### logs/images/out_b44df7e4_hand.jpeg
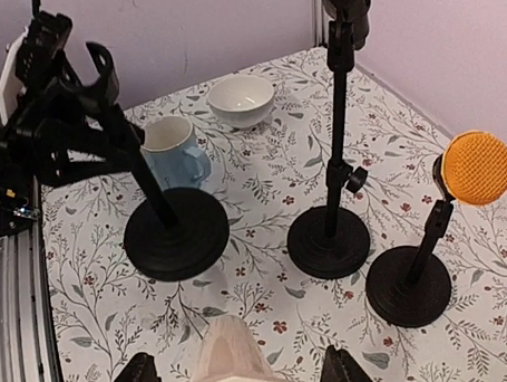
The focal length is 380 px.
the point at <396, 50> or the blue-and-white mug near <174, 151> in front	blue-and-white mug near <174, 151>
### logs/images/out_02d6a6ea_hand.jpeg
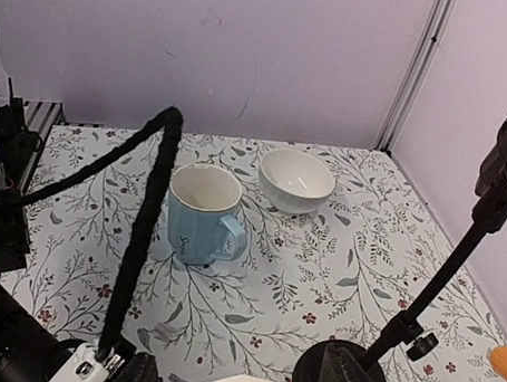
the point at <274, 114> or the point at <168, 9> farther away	point at <274, 114>
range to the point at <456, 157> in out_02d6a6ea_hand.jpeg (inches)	25.9
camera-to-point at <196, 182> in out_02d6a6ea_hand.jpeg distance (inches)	16.4
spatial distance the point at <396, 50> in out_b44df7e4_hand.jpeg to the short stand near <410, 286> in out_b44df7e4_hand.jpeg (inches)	19.1
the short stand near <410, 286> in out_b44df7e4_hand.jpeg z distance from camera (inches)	16.7
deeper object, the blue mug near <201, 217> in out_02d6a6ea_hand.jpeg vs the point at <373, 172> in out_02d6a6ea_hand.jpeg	point at <373, 172> in out_02d6a6ea_hand.jpeg
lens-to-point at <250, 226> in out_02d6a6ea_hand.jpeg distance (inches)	20.1
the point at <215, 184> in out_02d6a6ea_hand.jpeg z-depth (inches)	16.5
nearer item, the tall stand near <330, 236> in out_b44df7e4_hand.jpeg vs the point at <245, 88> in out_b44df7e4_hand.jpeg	tall stand near <330, 236> in out_b44df7e4_hand.jpeg
